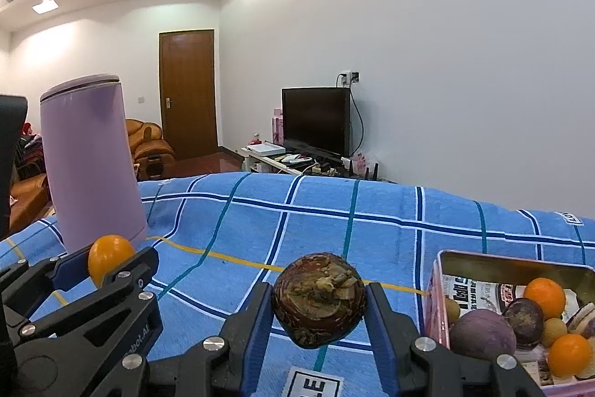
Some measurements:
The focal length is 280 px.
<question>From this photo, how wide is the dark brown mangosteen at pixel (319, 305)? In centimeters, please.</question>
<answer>3.8</answer>
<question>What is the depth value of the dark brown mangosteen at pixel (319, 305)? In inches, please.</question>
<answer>4.1</answer>
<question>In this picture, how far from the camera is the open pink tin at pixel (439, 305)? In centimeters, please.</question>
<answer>18.0</answer>
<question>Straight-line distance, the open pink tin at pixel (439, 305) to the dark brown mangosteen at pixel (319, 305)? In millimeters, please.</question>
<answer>119</answer>
